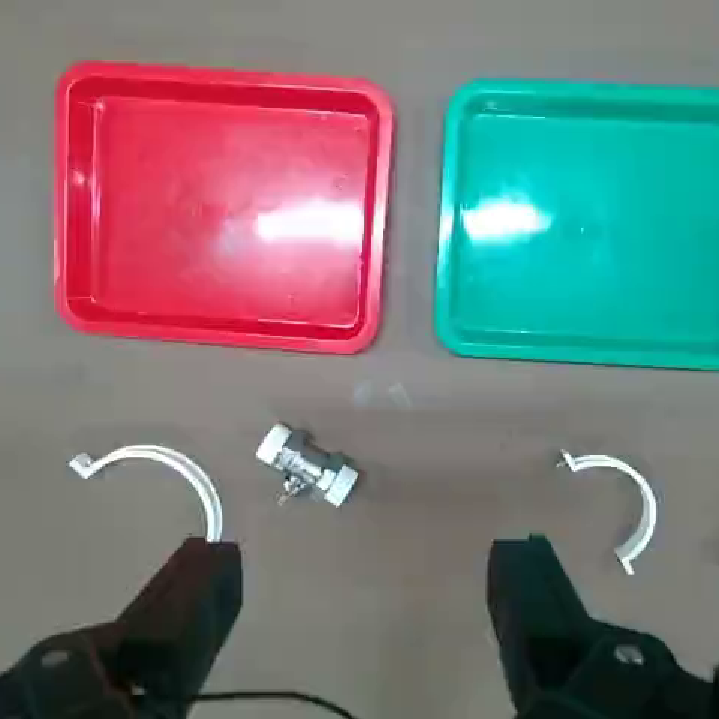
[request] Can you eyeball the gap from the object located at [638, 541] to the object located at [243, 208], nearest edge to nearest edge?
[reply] 22.5 centimeters
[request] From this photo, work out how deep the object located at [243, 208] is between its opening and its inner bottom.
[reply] 2.5 centimeters
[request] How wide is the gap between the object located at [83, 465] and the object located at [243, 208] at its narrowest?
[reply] 11.7 centimeters
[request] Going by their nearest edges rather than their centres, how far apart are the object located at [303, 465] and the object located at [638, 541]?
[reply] 20.8 centimeters
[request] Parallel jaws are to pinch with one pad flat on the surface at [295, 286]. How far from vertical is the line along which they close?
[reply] 0 deg
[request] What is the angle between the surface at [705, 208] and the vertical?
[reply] 89 deg
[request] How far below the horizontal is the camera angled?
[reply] 81 deg
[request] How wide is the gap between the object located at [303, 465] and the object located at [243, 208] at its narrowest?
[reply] 7.5 centimeters
